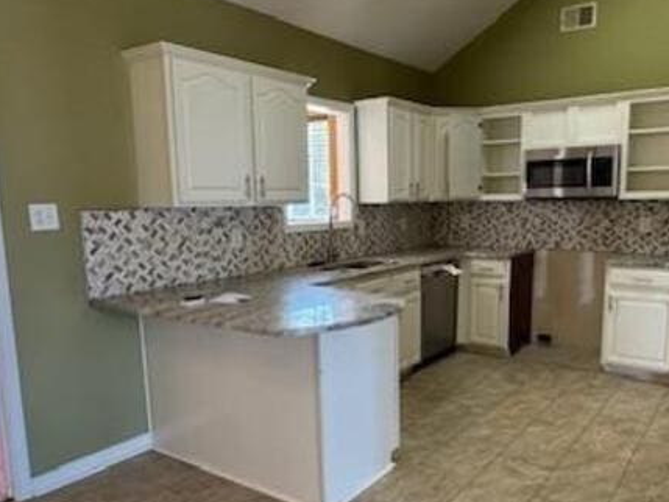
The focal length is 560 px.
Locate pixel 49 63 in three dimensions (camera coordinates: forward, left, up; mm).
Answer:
(2875, 1365, 896)

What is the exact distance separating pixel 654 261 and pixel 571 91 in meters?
1.71

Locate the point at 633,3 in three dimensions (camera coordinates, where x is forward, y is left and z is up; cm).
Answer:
(460, -245, 202)

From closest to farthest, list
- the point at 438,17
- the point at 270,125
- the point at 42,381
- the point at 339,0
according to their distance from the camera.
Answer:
the point at 42,381 → the point at 270,125 → the point at 339,0 → the point at 438,17

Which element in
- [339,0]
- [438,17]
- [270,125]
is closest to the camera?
[270,125]

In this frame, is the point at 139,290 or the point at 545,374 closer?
the point at 139,290

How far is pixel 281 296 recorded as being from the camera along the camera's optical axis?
3037 millimetres

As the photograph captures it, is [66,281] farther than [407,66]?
No

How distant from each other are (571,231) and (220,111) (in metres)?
3.37

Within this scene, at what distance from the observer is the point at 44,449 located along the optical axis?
2.86 metres

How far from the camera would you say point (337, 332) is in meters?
2.50

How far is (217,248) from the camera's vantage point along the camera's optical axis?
12.1ft

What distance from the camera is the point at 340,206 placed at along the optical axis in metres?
4.87

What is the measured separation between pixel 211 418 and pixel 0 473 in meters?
1.18

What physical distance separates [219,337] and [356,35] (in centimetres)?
297

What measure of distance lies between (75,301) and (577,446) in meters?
2.85

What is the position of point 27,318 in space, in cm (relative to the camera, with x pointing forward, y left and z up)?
(280, 148, -33)

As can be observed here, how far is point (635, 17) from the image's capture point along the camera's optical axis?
4.59 metres

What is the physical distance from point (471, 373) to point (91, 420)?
2.78 meters

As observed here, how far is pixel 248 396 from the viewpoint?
2712 mm

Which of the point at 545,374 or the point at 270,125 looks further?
the point at 545,374

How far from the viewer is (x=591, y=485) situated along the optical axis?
8.66 ft

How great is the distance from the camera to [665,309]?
13.0ft
